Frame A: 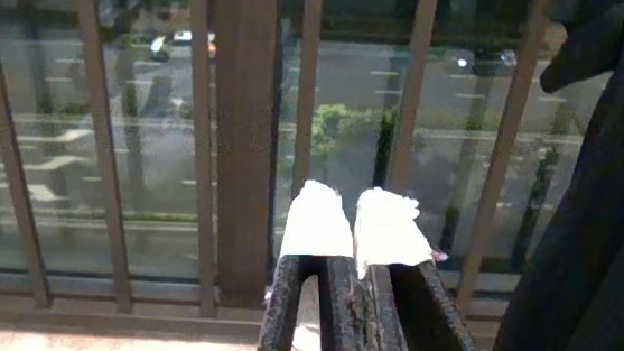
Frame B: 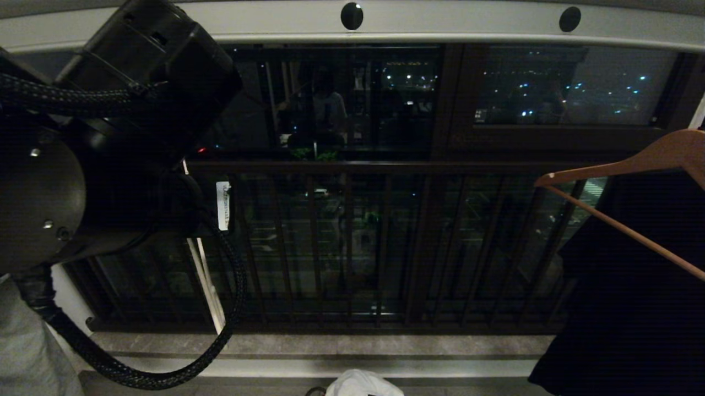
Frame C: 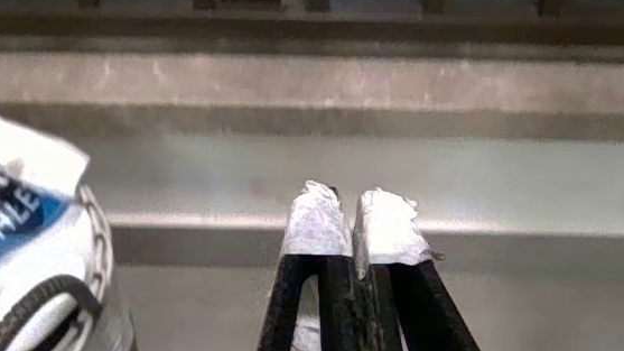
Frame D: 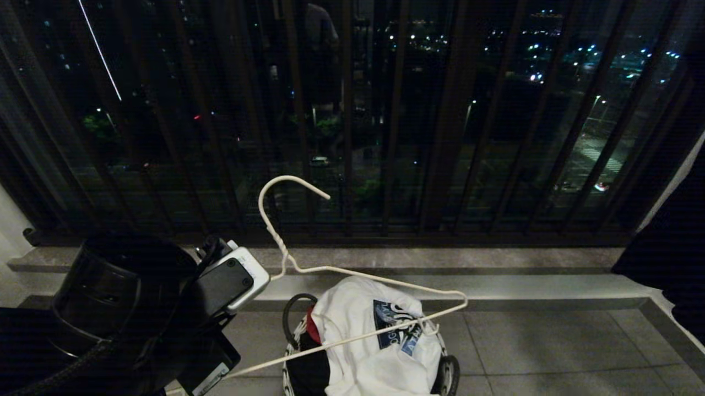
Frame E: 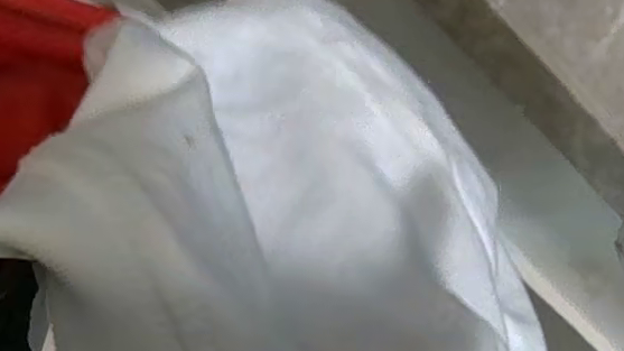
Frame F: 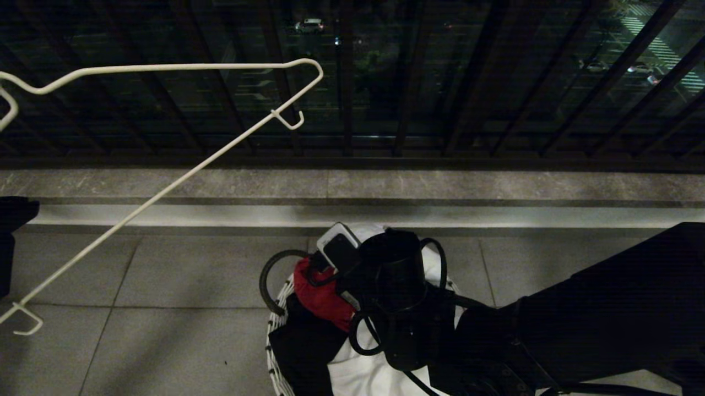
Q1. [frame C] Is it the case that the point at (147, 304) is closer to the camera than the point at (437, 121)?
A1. No.

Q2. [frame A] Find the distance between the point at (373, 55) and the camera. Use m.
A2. 0.876 metres.

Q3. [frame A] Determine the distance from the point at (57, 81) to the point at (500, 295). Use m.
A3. 0.719 metres.

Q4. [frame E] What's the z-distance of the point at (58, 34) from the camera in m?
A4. 0.208 metres.

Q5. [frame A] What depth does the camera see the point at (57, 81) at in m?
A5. 0.910 metres.

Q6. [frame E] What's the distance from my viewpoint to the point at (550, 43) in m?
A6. 0.370 metres.

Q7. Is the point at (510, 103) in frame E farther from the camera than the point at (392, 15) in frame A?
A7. No.

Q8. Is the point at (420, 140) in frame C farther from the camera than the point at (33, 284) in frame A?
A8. No.

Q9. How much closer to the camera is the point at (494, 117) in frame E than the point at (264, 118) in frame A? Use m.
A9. 0.464 metres.

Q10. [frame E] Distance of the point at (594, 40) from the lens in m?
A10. 0.379 metres.

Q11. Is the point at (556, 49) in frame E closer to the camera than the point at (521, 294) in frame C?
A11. Yes.

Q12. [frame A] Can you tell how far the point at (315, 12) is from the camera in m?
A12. 0.833 metres.

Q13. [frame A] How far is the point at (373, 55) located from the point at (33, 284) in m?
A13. 0.622 metres.

